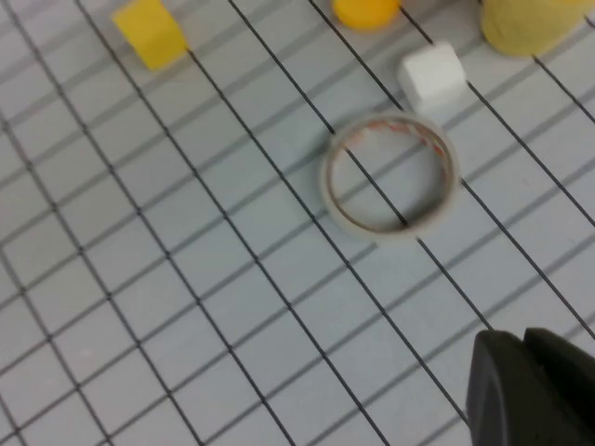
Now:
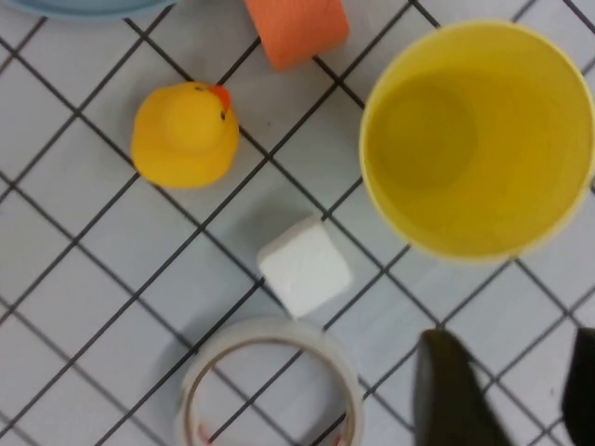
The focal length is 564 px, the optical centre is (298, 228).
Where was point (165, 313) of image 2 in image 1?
[323, 111]
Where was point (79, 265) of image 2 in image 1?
[273, 73]
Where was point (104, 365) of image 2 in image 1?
[273, 140]
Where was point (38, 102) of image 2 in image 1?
out of view
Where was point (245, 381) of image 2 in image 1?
[371, 165]
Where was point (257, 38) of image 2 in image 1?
out of view
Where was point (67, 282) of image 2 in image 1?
[263, 82]
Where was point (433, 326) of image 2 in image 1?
[516, 144]
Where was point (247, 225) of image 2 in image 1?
[391, 61]
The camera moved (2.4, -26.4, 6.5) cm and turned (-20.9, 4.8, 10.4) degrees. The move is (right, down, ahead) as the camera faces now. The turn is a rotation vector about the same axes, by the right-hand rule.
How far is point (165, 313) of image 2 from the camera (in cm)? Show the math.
In image 1: (323, 111)
Lens distortion: small
Corrected for the turn = (323, 111) rotated by (20.9, -4.8, -10.4) degrees = (230, -131)
Parallax in y = -131 − 313 = -444 px
Pixels from centre = -131 − 228 = -359 px
Depth = (focal length × move down − pixels from centre × move ahead) ÷ parallax = (564 × (-26.4) − (-359) × 6.5) ÷ (-444) = (-14889.6 − (-2333.5)) ÷ (-444) = -12556.1 ÷ (-444) = 28.3 cm
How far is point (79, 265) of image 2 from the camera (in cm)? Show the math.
In image 1: (273, 73)
Lens distortion: small
Corrected for the turn = (273, 73) rotated by (20.9, -4.8, -10.4) degrees = (161, -174)
Parallax in y = -174 − 265 = -439 px
Pixels from centre = -174 − 228 = -402 px
Depth = (focal length × move down − pixels from centre × move ahead) ÷ parallax = (564 × (-26.4) − (-402) × 6.5) ÷ (-439) = (-14889.6 − (-2613)) ÷ (-439) = -12276.6 ÷ (-439) = 28.0 cm
